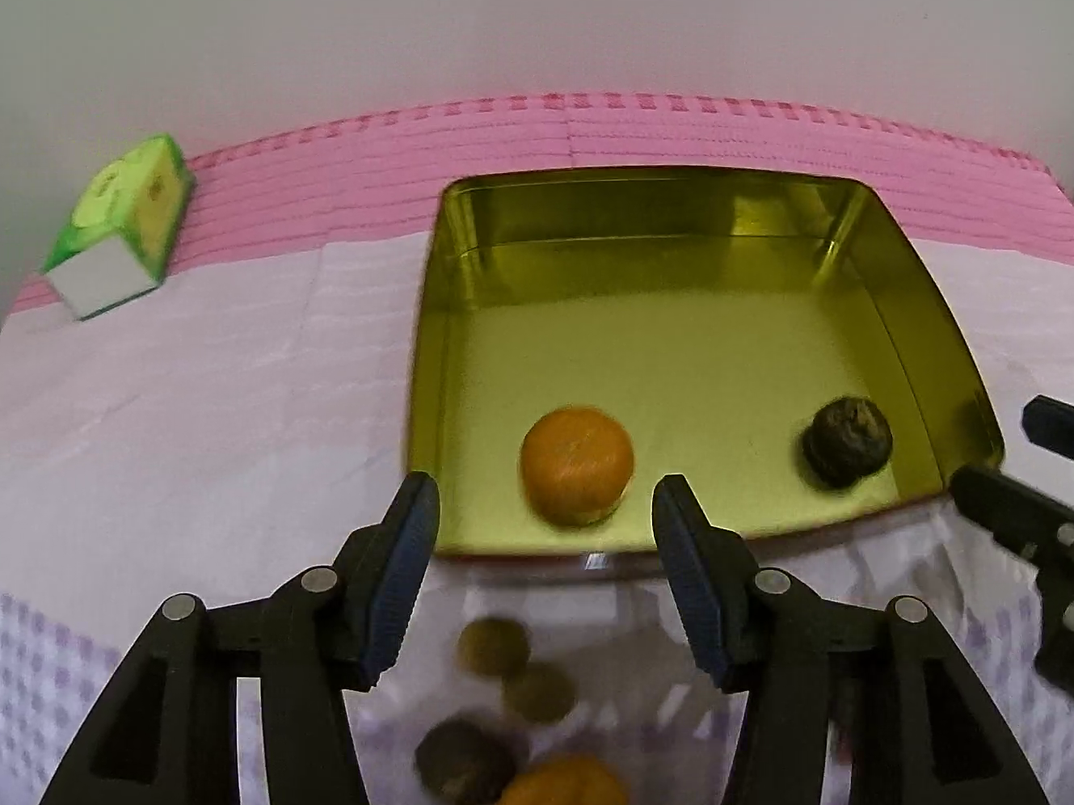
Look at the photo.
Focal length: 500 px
Centring the gold square tin tray at pixel (x=703, y=228) horizontally in the photo means moving it to the left.
In this shot, the vertical image direction of the orange mandarin with respect to the gold square tin tray at pixel (x=703, y=228) is down.
Moving the dark wrinkled fruit at pixel (x=846, y=440) over to the orange mandarin requires a horizontal shift in the frame to the left.
